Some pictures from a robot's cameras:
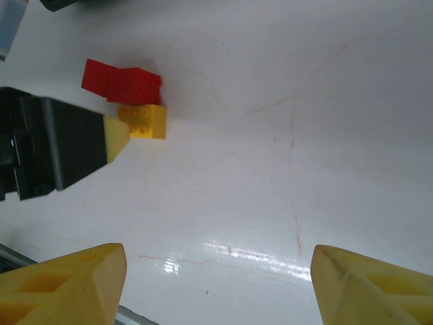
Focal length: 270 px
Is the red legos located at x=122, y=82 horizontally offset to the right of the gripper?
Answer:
Nope.
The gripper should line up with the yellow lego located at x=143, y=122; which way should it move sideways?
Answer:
Left.
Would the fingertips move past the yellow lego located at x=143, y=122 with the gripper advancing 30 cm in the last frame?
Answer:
Yep.
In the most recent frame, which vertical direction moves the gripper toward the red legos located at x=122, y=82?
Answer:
Up.
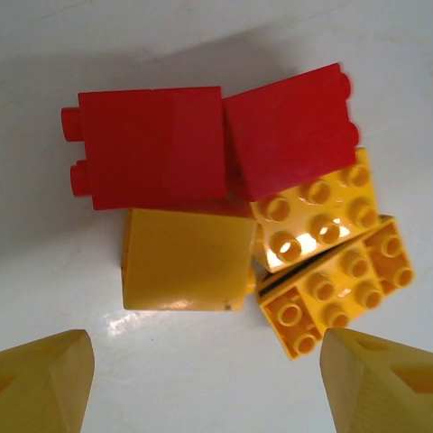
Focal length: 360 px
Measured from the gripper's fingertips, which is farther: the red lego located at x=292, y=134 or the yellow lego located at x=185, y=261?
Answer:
The red lego.
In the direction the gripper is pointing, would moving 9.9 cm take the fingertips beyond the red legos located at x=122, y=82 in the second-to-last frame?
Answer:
Nope.
